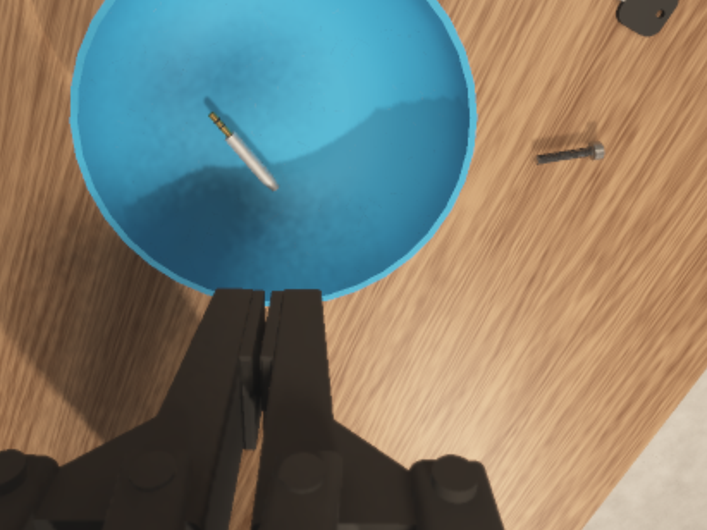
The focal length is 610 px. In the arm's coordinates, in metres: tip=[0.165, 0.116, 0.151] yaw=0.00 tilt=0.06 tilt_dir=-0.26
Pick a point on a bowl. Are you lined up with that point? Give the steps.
Bowl: pixel (293, 90)
Spot straight below the gripper: (288, 67)
Error right in the image ≈ 0.003 m
Error up in the image ≈ -0.011 m
Image right, in the arm's axes = (cos(yaw), sin(yaw)) = (cos(0.00), sin(0.00)) = (1.000, 0.000)
Image up, in the arm's axes = (-sin(yaw), cos(yaw)) = (0.000, 1.000)
Move = error right × image right + error up × image up = 0.003 × (1.000, 0.000) + (-0.011) × (0.000, 1.000) = (0.003, -0.011) m
New position = tip + move = (0.165, 0.116) + (0.003, -0.011) = (0.168, 0.105) m
Distance to move = √(0.003² + (-0.011)²) = 0.011 m
Lined up (within 0.02 m)? 0.011 < 0.02, so yes
